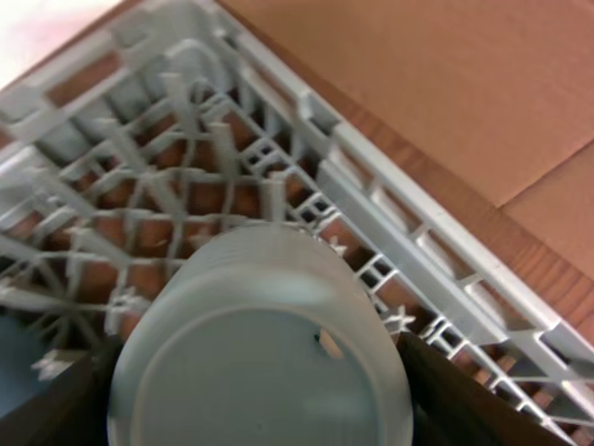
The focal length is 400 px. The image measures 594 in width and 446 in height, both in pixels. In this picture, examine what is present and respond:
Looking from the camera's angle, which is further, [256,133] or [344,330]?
[256,133]

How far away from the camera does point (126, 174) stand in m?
0.326

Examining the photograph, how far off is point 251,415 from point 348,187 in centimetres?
21.6

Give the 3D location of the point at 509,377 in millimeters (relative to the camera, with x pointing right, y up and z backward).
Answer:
(141, -102, -277)

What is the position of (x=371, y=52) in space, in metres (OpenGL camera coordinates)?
(0.056, 0.129, -0.308)

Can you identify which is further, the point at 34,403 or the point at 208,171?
the point at 208,171

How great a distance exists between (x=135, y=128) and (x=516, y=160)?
295mm

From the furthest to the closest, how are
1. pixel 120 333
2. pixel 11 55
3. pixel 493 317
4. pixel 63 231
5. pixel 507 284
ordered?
1. pixel 11 55
2. pixel 63 231
3. pixel 120 333
4. pixel 493 317
5. pixel 507 284

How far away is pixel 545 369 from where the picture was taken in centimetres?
23.8

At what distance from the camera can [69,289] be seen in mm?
292

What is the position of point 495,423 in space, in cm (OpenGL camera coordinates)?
(3.2, -3.3, -6.8)

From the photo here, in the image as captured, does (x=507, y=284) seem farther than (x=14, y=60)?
No

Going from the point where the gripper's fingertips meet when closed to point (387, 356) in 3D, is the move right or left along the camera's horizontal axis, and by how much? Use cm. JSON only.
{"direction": "right", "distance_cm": 2.5}

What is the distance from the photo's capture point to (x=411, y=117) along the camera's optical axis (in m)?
0.330

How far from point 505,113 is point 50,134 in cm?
31.8

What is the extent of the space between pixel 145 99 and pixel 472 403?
333 mm

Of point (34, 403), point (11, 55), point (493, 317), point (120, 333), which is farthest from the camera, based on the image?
point (11, 55)

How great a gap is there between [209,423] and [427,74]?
0.274 m

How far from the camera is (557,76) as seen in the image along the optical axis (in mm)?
223

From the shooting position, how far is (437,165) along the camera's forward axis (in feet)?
1.143

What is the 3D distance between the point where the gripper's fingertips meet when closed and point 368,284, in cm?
22.1

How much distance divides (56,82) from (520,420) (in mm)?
298

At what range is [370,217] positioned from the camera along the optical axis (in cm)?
28.1

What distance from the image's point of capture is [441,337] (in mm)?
293

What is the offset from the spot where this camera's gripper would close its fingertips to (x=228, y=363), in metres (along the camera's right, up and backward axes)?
(-0.006, 0.008, 0.019)

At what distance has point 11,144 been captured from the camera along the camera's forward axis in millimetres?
273

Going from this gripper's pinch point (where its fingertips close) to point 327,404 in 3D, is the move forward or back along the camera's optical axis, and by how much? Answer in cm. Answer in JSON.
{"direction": "back", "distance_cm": 1.7}
